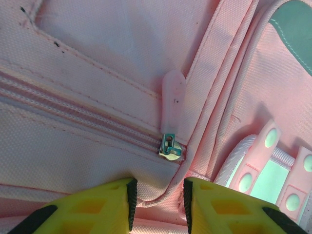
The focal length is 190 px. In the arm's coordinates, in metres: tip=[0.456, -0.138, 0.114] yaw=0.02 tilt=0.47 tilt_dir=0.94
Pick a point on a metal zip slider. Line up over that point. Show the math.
Metal zip slider: pixel (170, 147)
Spot straight below the gripper: (156, 182)
Gap right in the picture ≈ 0.007 m
Gap up in the picture ≈ 0.017 m
Picture right, in the arm's axes = (cos(yaw), sin(yaw)) = (cos(0.02), sin(0.02)) = (1.000, 0.020)
Picture up, in the arm's axes = (-sin(yaw), cos(yaw)) = (-0.020, 1.000)
Move = gap right × picture right + gap up × picture up = 0.007 × (1.000, 0.020) + 0.017 × (-0.020, 1.000) = (0.007, 0.017) m
Goal = tip + move = (0.456, -0.138) + (0.007, 0.017) = (0.463, -0.121) m
Length of the move = √(0.007² + 0.017²) = 0.018 m
Already lined up (within 0.02 m)? 0.018 < 0.02, so yes
